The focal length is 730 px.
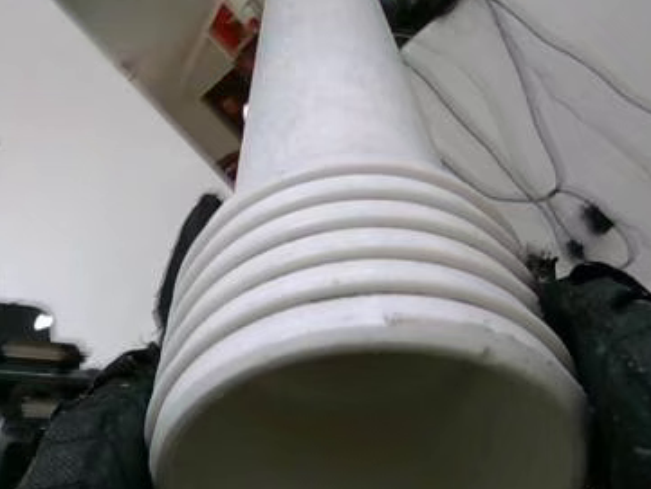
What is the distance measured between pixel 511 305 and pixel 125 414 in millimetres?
41

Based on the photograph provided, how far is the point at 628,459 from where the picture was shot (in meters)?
0.068

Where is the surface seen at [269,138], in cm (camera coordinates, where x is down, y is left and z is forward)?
(-1.5, 0.8, 10.2)

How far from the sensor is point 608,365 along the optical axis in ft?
0.236

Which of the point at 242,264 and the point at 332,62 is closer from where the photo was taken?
the point at 242,264

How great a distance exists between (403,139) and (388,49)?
3.2 centimetres

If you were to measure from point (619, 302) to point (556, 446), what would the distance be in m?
0.017

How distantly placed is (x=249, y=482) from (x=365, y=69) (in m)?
0.064

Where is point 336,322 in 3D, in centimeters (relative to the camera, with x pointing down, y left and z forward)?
(0.7, -0.1, 6.4)

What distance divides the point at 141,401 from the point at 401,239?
0.034 m

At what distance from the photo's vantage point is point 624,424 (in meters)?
0.068

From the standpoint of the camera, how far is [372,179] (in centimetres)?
8.1

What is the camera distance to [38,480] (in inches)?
2.65

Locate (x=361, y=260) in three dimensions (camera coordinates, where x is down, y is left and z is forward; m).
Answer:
(0.002, -0.004, 0.072)

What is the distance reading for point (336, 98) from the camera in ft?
0.346

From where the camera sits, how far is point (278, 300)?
0.225ft

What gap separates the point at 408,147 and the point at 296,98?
2.1cm

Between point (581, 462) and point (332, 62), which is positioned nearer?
point (581, 462)

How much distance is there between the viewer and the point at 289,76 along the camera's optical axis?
0.374 feet

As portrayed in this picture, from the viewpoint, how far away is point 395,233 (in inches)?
2.91
